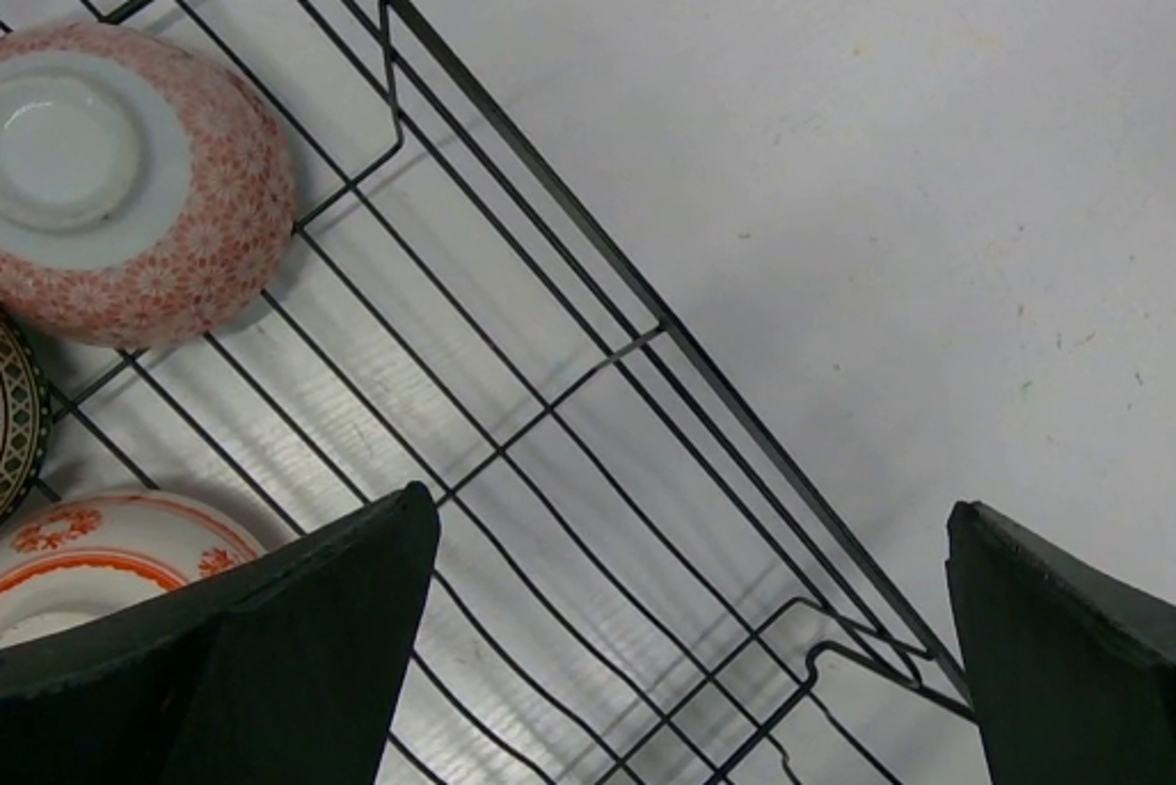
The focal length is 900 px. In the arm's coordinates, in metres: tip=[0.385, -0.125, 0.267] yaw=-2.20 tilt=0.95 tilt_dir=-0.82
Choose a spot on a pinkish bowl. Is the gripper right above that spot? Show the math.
Pinkish bowl: at (133, 177)
Going straight down, the gripper lands at: (567, 472)
Error right in the image ≈ -0.146 m
Error up in the image ≈ 0.095 m
Image right, in the arm's axes = (cos(yaw), sin(yaw)) = (cos(-2.20), sin(-2.20)) = (-0.589, -0.808)
Image up, in the arm's axes = (-sin(yaw), cos(yaw)) = (0.808, -0.589)
Move = error right × image right + error up × image up = -0.146 × (-0.589, -0.808) + 0.095 × (0.808, -0.589) = (0.163, 0.062) m
Target = tip + move = (0.385, -0.125) + (0.163, 0.062) = (0.548, -0.063) m
Length of the move = √(0.163² + 0.062²) = 0.174 m
Lined up (within 0.02 m)? 0.174 ≥ 0.02, so no
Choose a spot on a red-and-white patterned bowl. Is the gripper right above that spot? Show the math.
Red-and-white patterned bowl: at (88, 554)
Going straight down, the gripper lands at: (567, 472)
Error right in the image ≈ -0.162 m
Error up in the image ≈ -0.026 m
Image right, in the arm's axes = (cos(yaw), sin(yaw)) = (cos(-2.20), sin(-2.20)) = (-0.589, -0.808)
Image up, in the arm's axes = (-sin(yaw), cos(yaw)) = (0.808, -0.589)
Move = error right × image right + error up × image up = -0.162 × (-0.589, -0.808) + (-0.026) × (0.808, -0.589) = (0.074, 0.146) m
Target = tip + move = (0.385, -0.125) + (0.074, 0.146) = (0.459, 0.021) m
Length of the move = √(0.074² + 0.146²) = 0.164 m
Lined up (within 0.02 m)? 0.164 ≥ 0.02, so no
